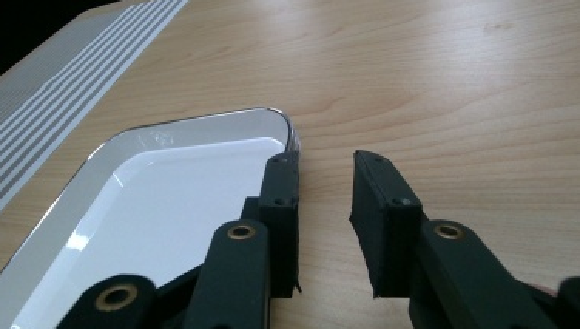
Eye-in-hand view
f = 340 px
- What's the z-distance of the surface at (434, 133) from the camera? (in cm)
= 18.1
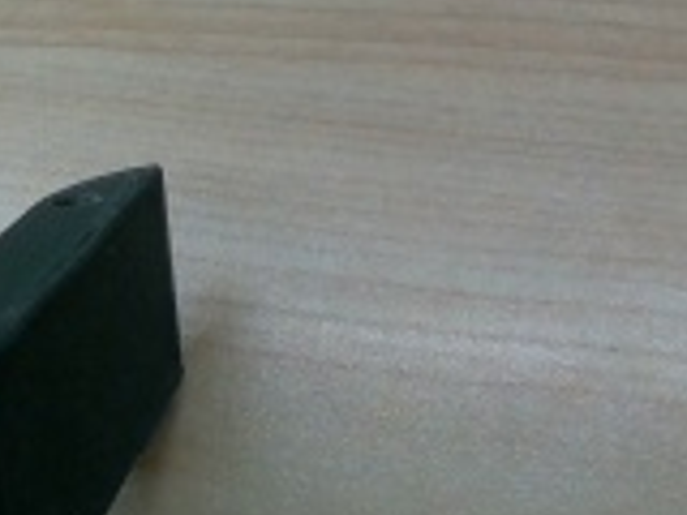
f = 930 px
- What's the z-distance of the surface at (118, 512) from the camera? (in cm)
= 10.1
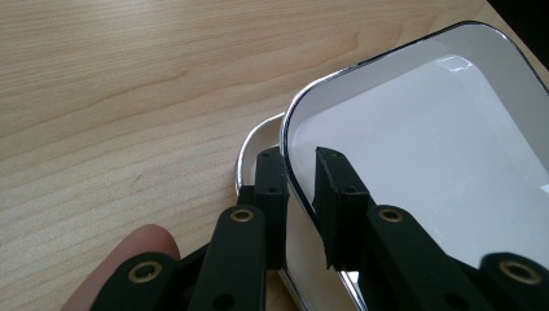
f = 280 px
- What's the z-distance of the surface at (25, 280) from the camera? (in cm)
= 10.2
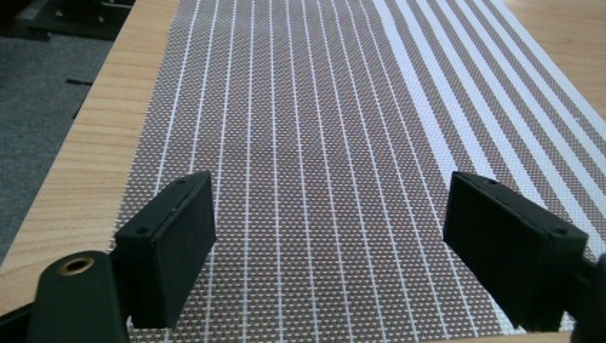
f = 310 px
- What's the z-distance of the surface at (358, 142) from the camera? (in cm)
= 16.8
